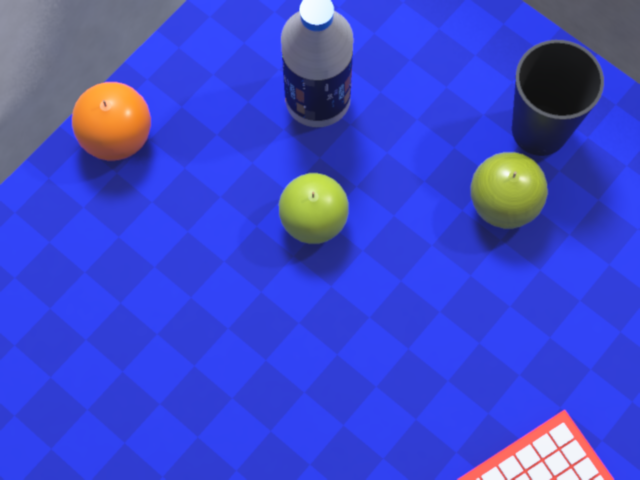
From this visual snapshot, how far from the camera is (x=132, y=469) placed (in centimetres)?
115.2

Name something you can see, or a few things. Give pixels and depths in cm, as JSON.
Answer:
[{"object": "cup", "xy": [553, 91], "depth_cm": 124.5}]

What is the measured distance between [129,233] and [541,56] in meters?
0.436

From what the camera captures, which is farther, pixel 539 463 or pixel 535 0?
pixel 535 0

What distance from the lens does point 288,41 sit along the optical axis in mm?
1151

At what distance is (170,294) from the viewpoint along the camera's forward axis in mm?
1209

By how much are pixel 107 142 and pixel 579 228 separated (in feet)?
1.541

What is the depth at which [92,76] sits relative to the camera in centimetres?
188.6

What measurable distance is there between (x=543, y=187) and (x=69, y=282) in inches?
18.38

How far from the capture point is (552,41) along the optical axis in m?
1.173

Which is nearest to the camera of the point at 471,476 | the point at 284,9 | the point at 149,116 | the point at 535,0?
the point at 471,476

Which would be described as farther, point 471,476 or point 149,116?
point 149,116

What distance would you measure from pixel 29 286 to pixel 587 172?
564 mm

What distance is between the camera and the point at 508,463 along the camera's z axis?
3.728 ft

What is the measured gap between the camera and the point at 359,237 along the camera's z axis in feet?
4.029

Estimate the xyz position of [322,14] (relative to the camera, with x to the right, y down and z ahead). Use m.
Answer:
(0.002, -0.201, 1.111)

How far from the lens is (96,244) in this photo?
4.024 feet

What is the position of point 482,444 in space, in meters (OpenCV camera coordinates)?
(0.151, 0.190, 1.159)
